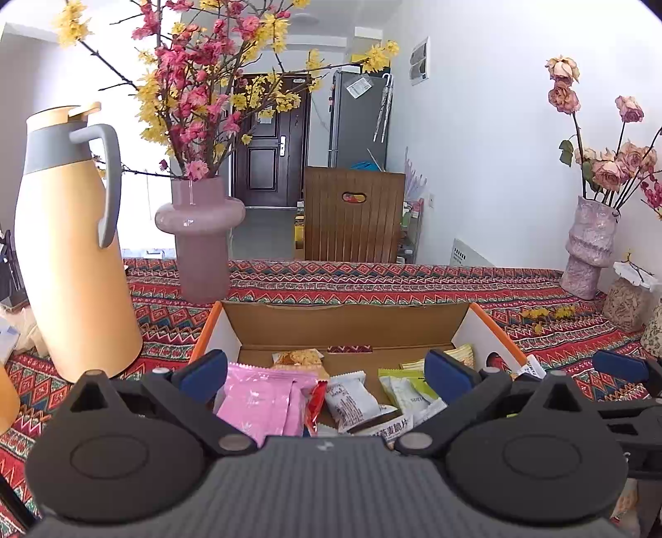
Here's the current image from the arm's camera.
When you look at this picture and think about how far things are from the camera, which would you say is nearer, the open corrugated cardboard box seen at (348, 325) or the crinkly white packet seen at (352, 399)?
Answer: the crinkly white packet
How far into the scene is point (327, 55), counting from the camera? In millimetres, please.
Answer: 3625mm
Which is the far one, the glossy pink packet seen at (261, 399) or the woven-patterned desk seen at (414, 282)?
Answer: the woven-patterned desk
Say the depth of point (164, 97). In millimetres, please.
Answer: 277mm
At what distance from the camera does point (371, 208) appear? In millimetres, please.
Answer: 1191mm
